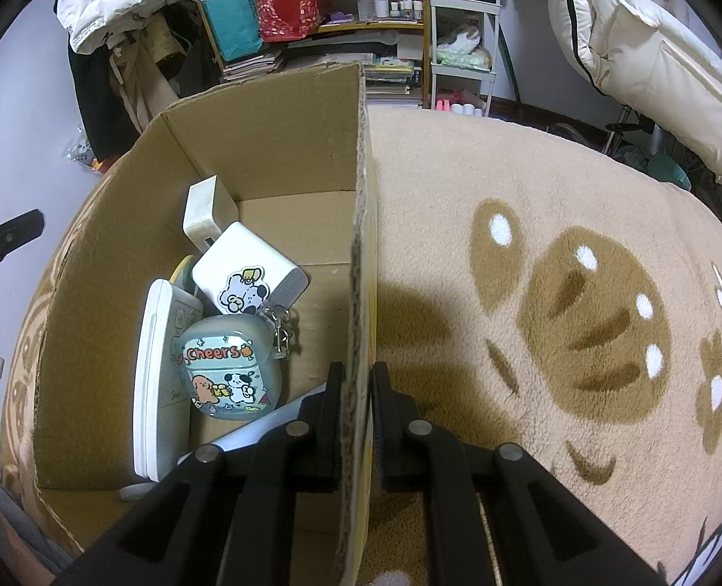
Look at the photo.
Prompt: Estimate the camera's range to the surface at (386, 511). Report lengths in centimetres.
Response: 12.6 centimetres

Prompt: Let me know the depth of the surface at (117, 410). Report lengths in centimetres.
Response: 11.6 centimetres

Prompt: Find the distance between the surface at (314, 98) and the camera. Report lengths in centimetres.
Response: 14.9 centimetres

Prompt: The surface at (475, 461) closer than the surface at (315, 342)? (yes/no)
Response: yes

